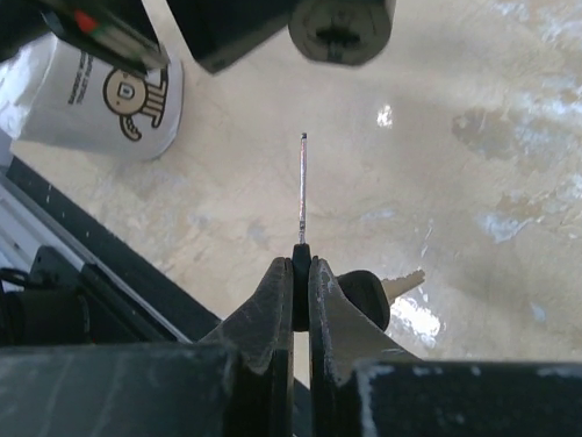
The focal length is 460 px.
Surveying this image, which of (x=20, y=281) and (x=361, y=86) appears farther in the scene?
(x=20, y=281)

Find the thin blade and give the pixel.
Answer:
(302, 191)

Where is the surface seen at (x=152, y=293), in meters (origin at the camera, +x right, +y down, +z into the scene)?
(-0.117, 0.063, 0.390)

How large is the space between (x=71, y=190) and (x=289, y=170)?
27.2 cm

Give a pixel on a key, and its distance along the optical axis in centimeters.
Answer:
[300, 260], 13.8 centimeters

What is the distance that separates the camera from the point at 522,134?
0.767ft

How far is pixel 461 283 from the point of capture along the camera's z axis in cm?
24.4

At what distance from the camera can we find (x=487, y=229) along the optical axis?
0.24 m

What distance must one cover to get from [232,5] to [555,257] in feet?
0.61

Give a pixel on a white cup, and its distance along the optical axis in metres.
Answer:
(101, 98), 0.331 metres

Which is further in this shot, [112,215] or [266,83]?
[112,215]

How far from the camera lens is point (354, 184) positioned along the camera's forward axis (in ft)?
0.94

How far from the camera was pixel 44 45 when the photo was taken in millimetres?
299

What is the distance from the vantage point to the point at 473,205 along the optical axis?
0.24 m

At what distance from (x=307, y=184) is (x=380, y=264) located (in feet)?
0.25

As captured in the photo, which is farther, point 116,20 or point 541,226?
point 541,226

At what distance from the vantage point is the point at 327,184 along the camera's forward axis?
0.30 meters

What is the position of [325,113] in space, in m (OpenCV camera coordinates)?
(0.023, -0.070, 0.305)

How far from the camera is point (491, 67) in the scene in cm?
24.6

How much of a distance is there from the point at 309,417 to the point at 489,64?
0.775ft
